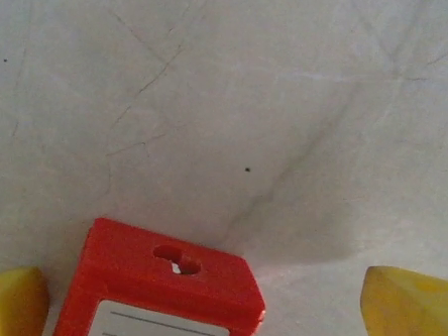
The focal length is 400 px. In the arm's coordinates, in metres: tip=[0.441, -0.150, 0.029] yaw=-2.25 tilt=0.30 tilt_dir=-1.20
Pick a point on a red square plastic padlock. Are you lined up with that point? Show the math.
Red square plastic padlock: at (159, 306)
Where the gripper would land: (203, 288)
Gap right in the image ≈ -0.011 m
Gap up in the image ≈ 0.007 m (measured parallel to the ground, though from here the point appears below the landing spot)
Image right, in the arm's axes = (cos(yaw), sin(yaw)) = (cos(-2.25), sin(-2.25)) = (-0.628, -0.778)
Image up, in the arm's axes = (-sin(yaw), cos(yaw)) = (0.778, -0.628)
Move = gap right × image right + gap up × image up = -0.011 × (-0.628, -0.778) + 0.007 × (0.778, -0.628) = (0.012, 0.004) m
Target = tip + move = (0.441, -0.150) + (0.012, 0.004) = (0.453, -0.146) m
Length of the move = √(0.012² + 0.004²) = 0.013 m
Lined up (within 0.02 m)? 0.013 < 0.02, so yes
